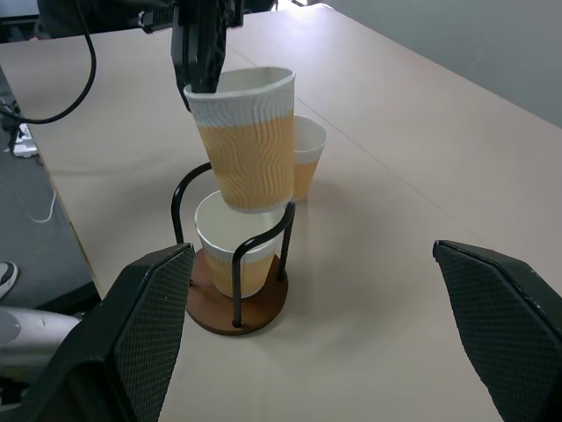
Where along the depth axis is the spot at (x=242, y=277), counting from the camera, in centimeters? 27.4
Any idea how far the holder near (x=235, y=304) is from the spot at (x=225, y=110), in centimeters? 14.7
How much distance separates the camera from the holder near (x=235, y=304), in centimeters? 26.7
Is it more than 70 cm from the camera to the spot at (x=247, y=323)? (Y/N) N
